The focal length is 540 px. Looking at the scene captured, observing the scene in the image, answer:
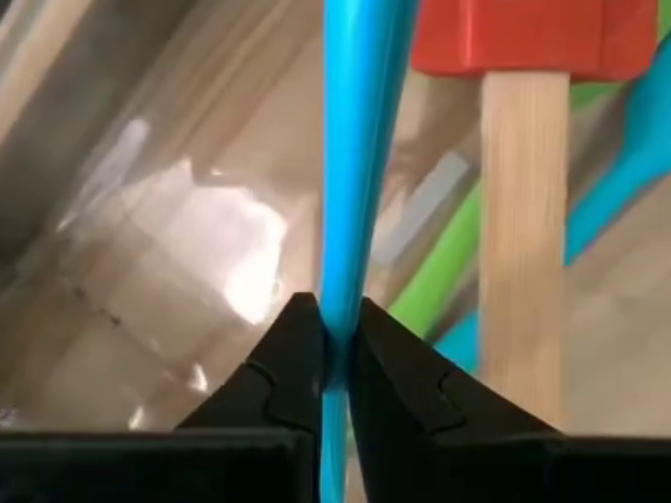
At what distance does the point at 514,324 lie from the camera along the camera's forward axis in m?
0.135

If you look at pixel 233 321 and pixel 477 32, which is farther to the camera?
pixel 233 321

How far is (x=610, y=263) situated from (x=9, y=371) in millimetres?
233

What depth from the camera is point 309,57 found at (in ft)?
0.562

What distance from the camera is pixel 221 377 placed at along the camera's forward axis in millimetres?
210

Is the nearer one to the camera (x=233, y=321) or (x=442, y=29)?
(x=442, y=29)

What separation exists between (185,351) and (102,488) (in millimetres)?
178

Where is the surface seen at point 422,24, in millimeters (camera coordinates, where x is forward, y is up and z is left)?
(140, 59, -22)

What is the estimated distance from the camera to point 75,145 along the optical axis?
0.574ft

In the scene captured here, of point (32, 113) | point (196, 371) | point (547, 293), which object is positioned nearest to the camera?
point (547, 293)

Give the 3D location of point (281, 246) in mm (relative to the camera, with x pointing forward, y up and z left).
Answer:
(192, 2, 20)

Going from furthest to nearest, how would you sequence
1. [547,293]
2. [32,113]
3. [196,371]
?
[196,371] > [32,113] > [547,293]

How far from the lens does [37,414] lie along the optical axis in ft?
0.682

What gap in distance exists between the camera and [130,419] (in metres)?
0.215

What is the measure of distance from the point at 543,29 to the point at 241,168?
0.099 metres

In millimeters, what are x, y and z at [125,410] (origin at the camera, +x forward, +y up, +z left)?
(214, -65, 86)

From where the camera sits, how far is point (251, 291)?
0.198m

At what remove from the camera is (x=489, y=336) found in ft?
0.444

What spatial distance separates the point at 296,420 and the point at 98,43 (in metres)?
0.145

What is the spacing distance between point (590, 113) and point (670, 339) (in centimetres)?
9.2

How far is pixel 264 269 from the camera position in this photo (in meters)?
0.195

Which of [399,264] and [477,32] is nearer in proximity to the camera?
[477,32]

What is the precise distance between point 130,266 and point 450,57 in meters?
0.131
